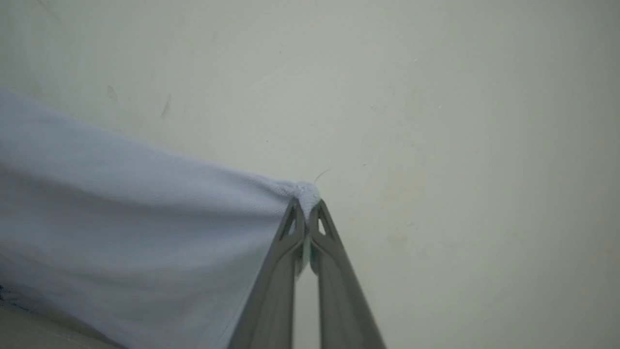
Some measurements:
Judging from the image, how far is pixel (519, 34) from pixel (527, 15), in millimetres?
17 millimetres
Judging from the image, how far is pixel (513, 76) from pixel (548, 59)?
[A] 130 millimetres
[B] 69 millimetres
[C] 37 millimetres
[C]
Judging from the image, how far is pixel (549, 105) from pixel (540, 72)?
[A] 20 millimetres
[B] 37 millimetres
[B]
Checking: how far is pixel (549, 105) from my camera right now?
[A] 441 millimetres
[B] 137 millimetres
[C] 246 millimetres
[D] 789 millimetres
[C]
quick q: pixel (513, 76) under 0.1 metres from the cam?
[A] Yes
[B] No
[B]
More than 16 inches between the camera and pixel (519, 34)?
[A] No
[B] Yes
[A]
